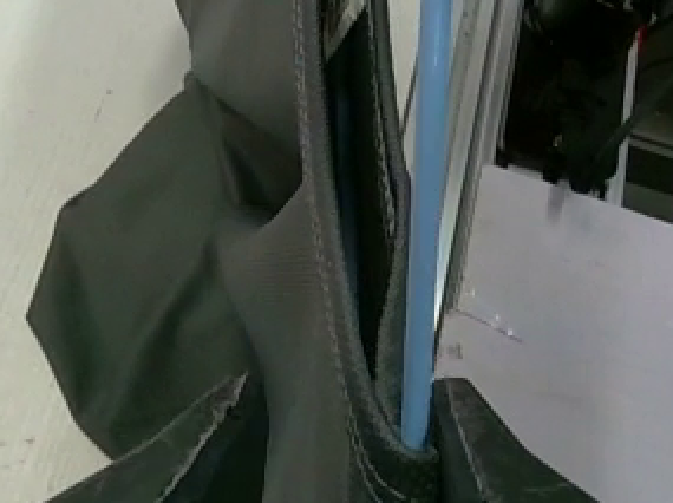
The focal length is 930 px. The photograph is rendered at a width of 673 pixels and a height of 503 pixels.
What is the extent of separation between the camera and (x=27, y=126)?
1.581 feet

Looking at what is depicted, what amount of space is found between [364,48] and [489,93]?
1.241ft

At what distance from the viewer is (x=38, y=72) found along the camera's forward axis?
494 mm

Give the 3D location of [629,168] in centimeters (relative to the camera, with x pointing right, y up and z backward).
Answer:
(17.3, 4.9, -54.2)

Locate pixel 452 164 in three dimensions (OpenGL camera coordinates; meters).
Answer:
(0.064, 0.048, -0.514)

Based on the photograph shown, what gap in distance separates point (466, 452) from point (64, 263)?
366 millimetres

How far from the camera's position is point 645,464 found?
0.474 meters

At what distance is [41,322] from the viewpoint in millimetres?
442

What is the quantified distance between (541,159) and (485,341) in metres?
0.117

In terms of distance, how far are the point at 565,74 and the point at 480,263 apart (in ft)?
0.439

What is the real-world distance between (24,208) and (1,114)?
5.4cm

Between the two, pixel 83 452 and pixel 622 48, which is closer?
pixel 83 452

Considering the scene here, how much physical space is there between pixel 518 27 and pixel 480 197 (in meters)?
0.117

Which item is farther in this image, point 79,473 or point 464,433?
point 79,473

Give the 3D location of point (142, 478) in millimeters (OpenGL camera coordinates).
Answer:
(-21, -25, -101)

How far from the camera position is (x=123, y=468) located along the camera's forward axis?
10.4 cm

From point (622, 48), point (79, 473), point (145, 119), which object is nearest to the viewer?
point (79, 473)

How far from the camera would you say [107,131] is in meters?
0.489

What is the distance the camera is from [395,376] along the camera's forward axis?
14.9 cm

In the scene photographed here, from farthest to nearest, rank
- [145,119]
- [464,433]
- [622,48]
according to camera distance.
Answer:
[622,48] > [145,119] > [464,433]

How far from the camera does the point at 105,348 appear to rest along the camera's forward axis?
1.396ft

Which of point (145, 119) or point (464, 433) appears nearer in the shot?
point (464, 433)

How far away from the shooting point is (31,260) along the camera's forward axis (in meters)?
0.457
